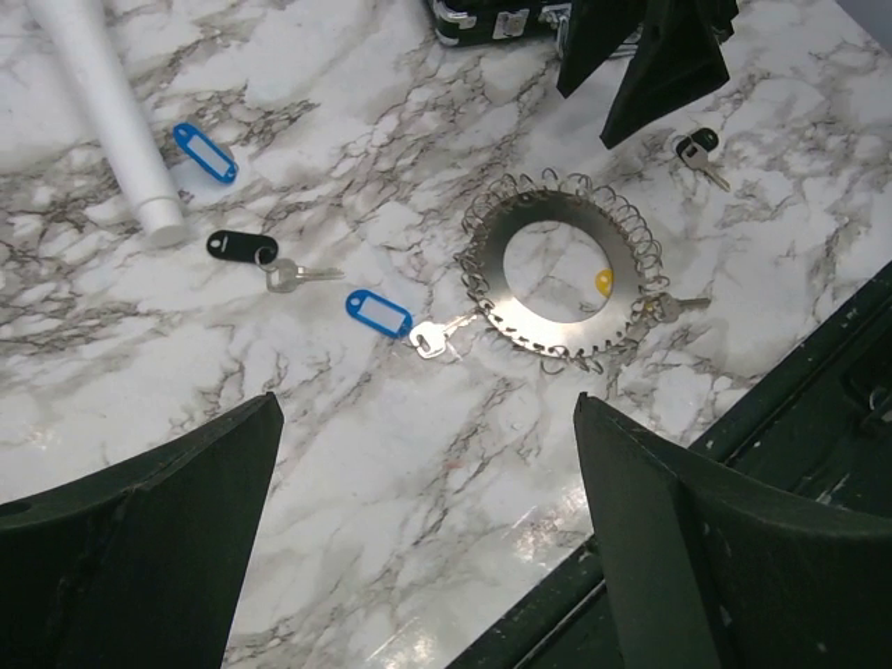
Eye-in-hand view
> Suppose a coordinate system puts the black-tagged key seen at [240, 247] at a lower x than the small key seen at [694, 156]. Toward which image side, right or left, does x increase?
right
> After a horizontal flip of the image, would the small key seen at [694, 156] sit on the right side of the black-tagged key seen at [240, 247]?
no
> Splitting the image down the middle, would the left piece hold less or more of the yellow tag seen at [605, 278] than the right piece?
less
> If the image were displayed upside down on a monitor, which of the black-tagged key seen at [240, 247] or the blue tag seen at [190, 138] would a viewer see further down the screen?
the blue tag
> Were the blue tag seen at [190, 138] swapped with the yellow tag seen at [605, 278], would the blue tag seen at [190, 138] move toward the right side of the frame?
yes
